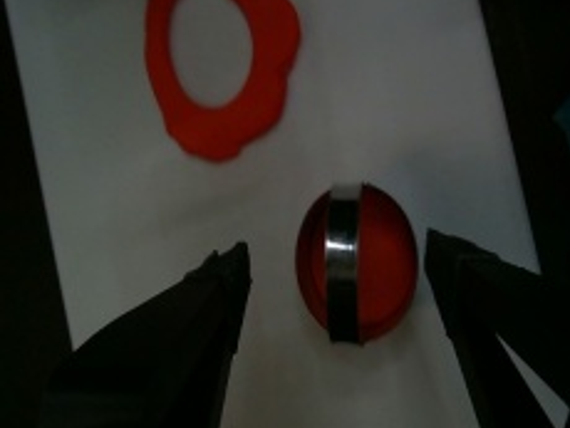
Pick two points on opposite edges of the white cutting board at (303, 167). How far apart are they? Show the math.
Real size: about 26.8 cm
Endpoints: (51, 218), (503, 128)
Size in pixels = sqrt((503 - 51)^2 + (218 - 128)^2) = 461 px
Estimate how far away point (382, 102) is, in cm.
20.2
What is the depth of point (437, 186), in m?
0.20
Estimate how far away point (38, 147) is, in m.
0.25
